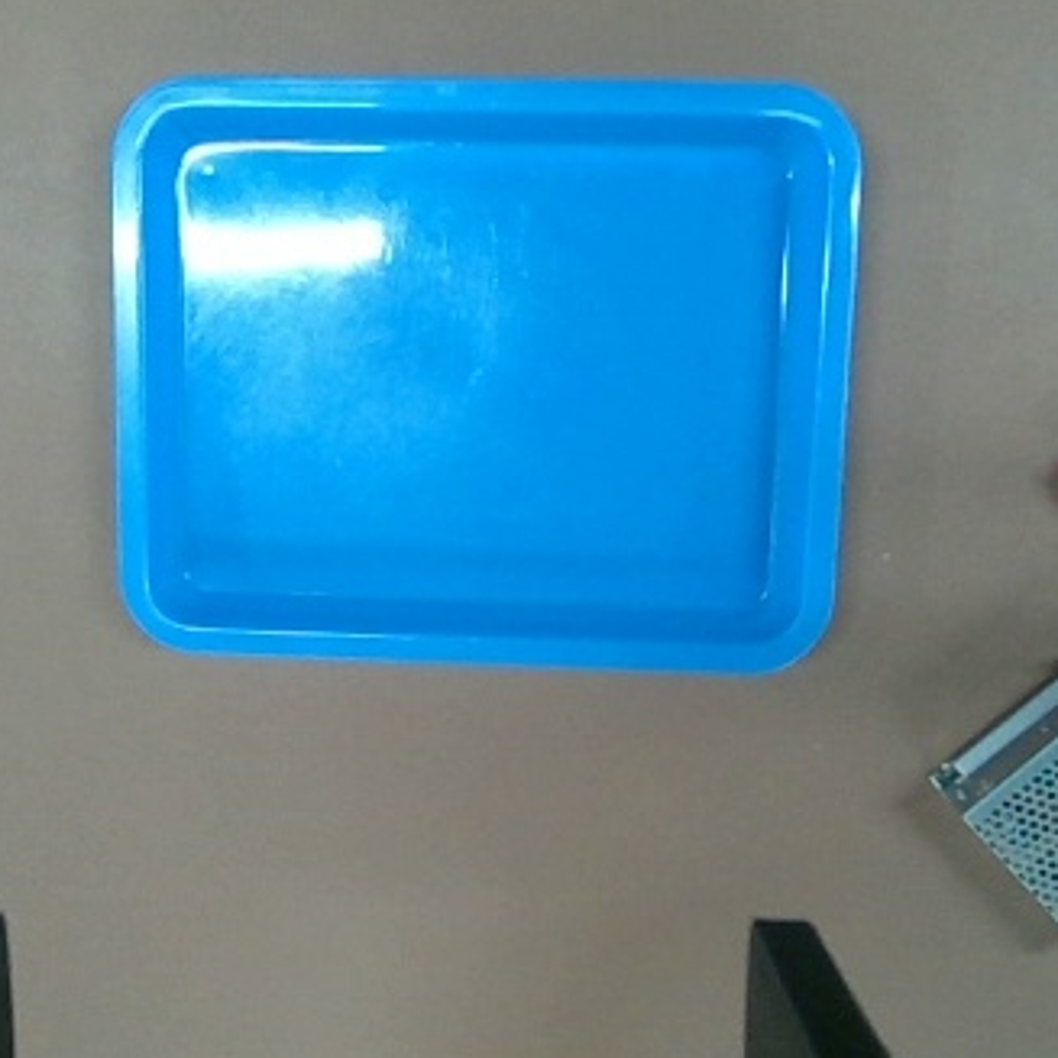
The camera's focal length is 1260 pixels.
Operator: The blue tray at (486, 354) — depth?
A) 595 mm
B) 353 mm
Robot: A
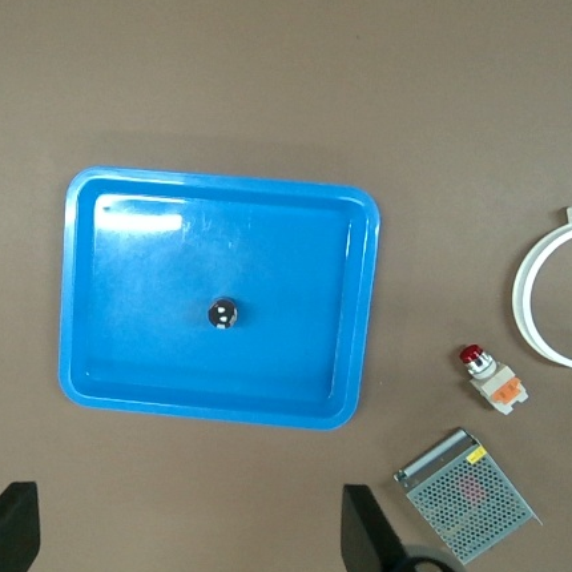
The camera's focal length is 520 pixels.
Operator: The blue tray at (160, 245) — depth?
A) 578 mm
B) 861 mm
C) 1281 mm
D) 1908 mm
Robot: A
